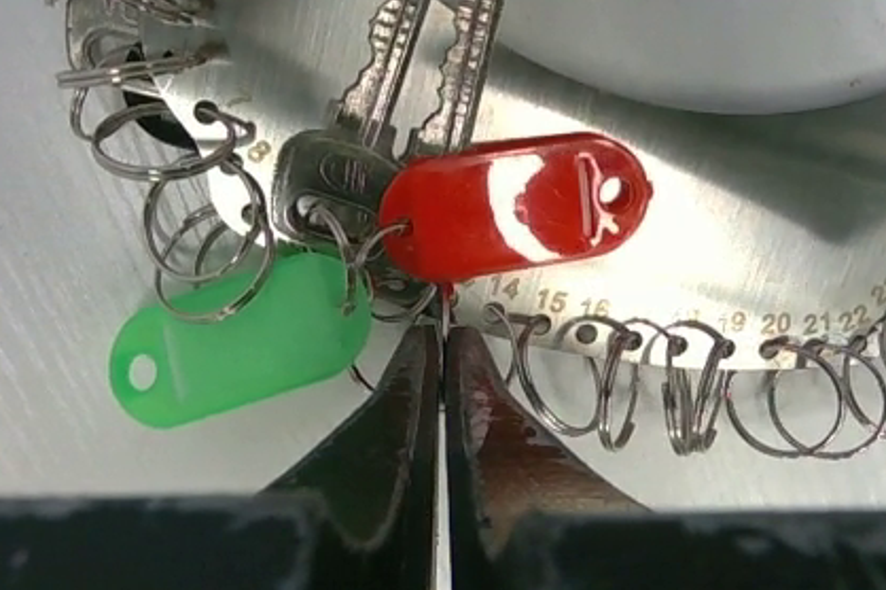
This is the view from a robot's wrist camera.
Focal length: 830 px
Query: If this photo were rotated 180 degrees, which would then sit nearer the top edge, the red-tagged key at pixel (488, 209) or the green tag at pixel (176, 372)?
Result: the green tag
Query: If a vertical line swept across the image from left to right, which would it hit last: the green tag at pixel (176, 372) or the red-tagged key at pixel (488, 209)?
Result: the red-tagged key
Query: If the photo is rotated 90 degrees clockwise, which ends up farther left: the green tag at pixel (176, 372) or the red-tagged key at pixel (488, 209)?
Result: the green tag
Query: If something were placed exactly halfway between the red-tagged key at pixel (488, 209) and the green tag at pixel (176, 372), would it appear to the left of the red-tagged key at pixel (488, 209)?
Result: yes
